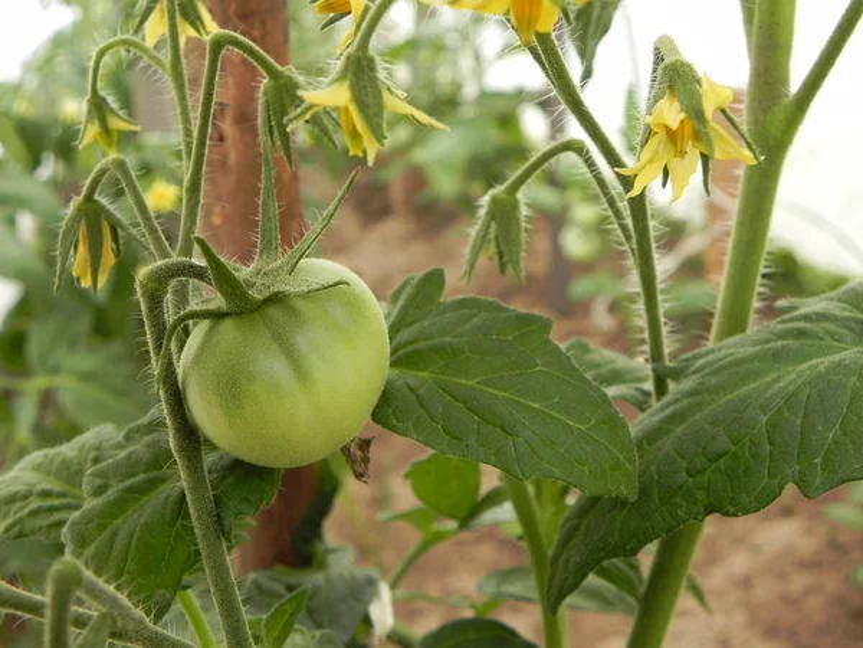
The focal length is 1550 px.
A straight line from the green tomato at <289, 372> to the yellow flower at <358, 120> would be 2.2 inches long.
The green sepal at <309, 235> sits 13.2 inches from the camera.
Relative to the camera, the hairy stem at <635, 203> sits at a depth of 15.1 inches.
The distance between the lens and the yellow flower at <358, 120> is 13.2 inches.
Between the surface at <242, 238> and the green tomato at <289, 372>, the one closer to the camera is the green tomato at <289, 372>.
